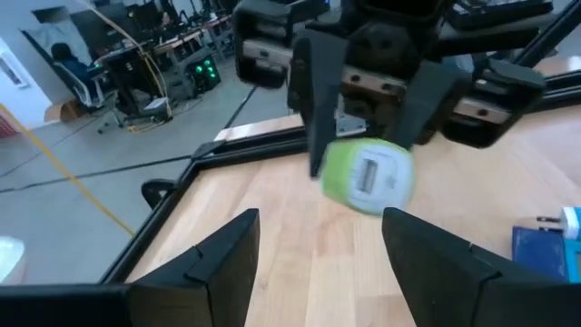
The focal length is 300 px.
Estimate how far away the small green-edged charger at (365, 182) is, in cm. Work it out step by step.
Physical size ≈ 2.9 cm
Edges: (358, 210), (377, 139)
Size in pixels = √((377 - 358)² + (210 - 139)²) = 73 px
Depth = focal length · physical size / size in pixels = 300 · 2.9 / 73 = 11.9 cm
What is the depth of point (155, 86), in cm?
433.1
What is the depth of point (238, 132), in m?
0.684
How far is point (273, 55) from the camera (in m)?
0.187
